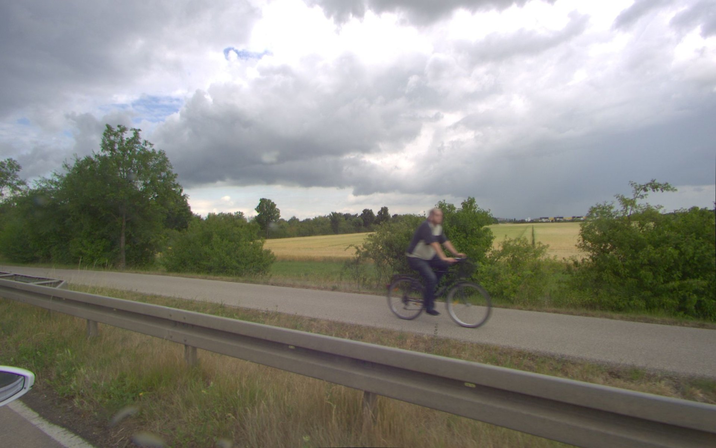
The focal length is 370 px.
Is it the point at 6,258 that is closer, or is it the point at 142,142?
the point at 142,142

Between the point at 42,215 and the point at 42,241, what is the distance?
50.7 inches

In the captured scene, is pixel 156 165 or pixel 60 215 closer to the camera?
pixel 156 165

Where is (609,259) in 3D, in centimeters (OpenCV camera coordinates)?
(526, 57, 766)

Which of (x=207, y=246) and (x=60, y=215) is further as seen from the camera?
(x=60, y=215)

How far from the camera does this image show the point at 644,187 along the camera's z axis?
7.12 metres

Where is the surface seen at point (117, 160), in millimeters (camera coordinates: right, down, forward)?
(-10173, -2865, 15461)

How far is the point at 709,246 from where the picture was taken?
669 cm

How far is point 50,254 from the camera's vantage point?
64.8ft

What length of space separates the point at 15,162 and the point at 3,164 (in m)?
0.61

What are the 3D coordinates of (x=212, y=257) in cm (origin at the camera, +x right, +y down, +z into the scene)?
(-568, 101, 1429)

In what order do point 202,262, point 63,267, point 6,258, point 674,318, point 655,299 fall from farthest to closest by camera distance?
point 6,258 > point 63,267 > point 202,262 > point 655,299 > point 674,318

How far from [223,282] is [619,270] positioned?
1011 cm

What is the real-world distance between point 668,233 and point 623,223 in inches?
29.9

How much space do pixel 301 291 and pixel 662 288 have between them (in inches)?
297

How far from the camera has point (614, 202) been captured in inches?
322

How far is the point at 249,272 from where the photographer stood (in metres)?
13.1

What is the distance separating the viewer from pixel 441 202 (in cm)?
953

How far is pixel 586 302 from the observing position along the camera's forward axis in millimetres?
7528

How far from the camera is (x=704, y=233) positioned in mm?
6850

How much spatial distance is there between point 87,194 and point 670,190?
18190 millimetres

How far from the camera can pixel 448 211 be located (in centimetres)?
981

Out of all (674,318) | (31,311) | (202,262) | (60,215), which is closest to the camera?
(31,311)
